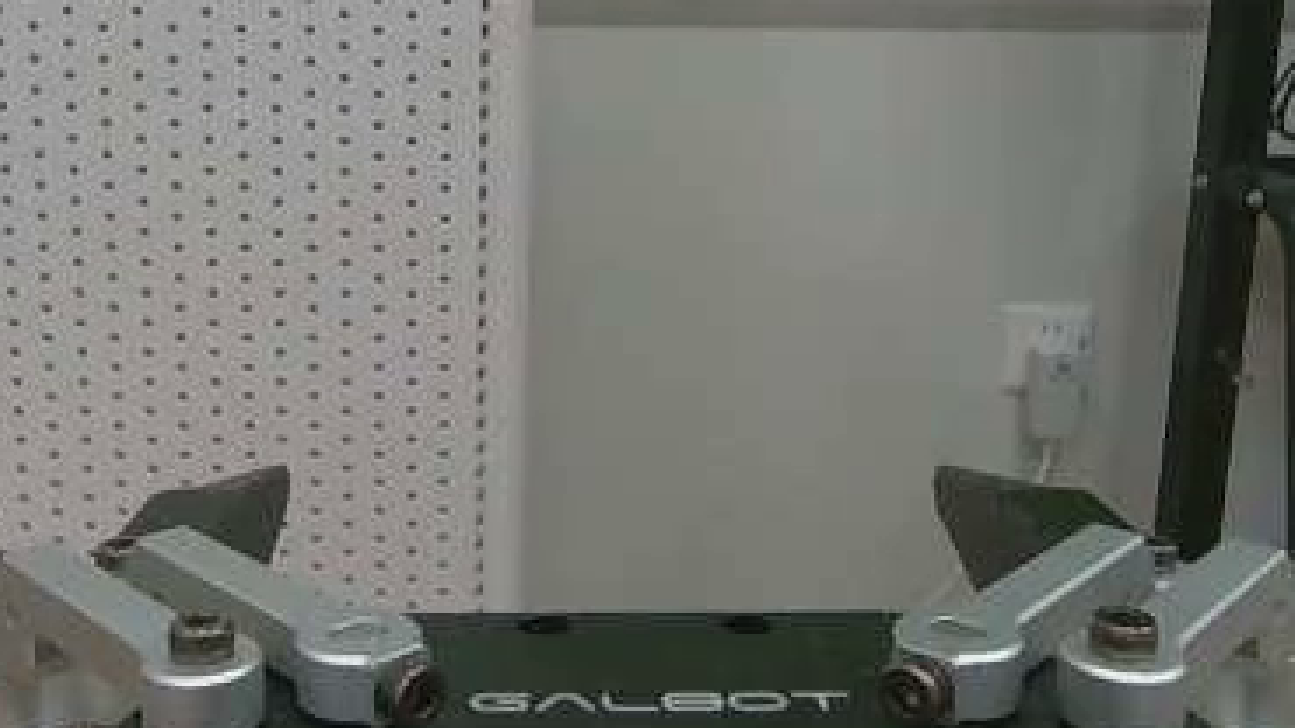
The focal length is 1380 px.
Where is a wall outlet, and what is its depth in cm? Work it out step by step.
Pixel: (1065, 330)
Edge pixels: (1006, 346), (1093, 346)
Span in the image = 1093 - 1006 = 87 px
Real span ≈ 8.3 cm
Depth = focal length · real span / span in the image = 1380 · 8.3 / 87 = 131.7 cm
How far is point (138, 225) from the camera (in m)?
0.701
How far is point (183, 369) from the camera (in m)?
0.717
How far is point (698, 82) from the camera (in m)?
1.233
